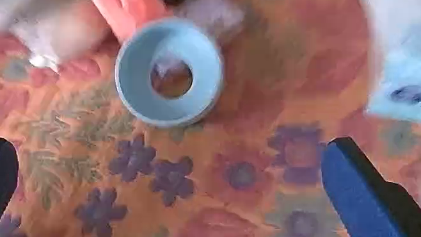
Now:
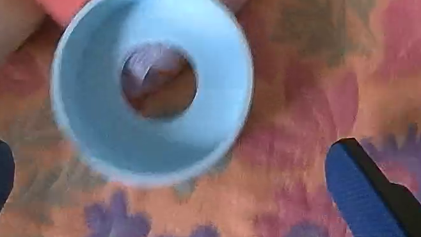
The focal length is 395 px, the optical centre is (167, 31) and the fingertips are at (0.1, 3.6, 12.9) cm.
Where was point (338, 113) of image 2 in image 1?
[270, 108]
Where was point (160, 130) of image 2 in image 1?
[168, 103]
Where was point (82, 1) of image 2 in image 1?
[135, 29]
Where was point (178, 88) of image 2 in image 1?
[181, 83]
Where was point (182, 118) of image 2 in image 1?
[181, 98]
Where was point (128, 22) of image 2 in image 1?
[160, 44]
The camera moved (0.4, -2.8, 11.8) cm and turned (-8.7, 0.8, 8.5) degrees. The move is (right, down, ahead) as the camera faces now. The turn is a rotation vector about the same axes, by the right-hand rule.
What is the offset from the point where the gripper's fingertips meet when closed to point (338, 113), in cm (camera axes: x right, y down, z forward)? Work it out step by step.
Same point in image 1: (270, 108)
Lens distortion: noticeable, but triangulation still works here
Corrected for the turn = (270, 108) rotated by (8.7, -0.8, -8.5) degrees = (268, 32)
Shift in y = 32 - 113 = -81 px
Pixels from centre = 32 - 31 = 1 px
Depth = (focal length * move down - pixels from centre * move ahead) / shift = (395 * (-2.8) - 1 * 11.8) / (-81) = (-1106 - 11.8) / (-81) = -1117.8 / (-81) = 13.8 cm
Right of the camera ~ 6.5 cm
Down from the camera ~ 3.1 cm
From the fingertips = (right, down, depth) - fingertips = (6.5, 3.1, 13.8) - (0.1, 3.6, 12.9) = (6.4, -0.5, 0.9) cm
Between the fingers? no
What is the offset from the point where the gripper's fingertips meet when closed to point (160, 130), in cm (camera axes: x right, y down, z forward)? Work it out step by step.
Same point in image 1: (168, 103)
Lens distortion: small
Corrected for the turn = (168, 103) rotated by (8.7, -0.8, -8.5) degrees = (169, 42)
Shift in y = 42 - 130 = -88 px
Pixels from centre = 42 - 31 = 11 px
Depth = (focal length * move down - pixels from centre * move ahead) / shift = (395 * (-2.8) - 11 * 11.8) / (-88) = (-1106 - 129.8) / (-88) = -1235.8 / (-88) = 14.0 cm
Right of the camera = (x - centre x) * depth / focal length = (160 - 167) * 14.0 / 395 = -0.2 cm
Down from the camera = (y - centre y) * depth / focal length = (130 - 31) * 14.0 / 395 = 3.5 cm
From the fingertips = (right, down, depth) - fingertips = (-0.2, 3.5, 14.0) - (0.1, 3.6, 12.9) = (-0.3, -0.1, 1.1) cm
Between the fingers? maybe
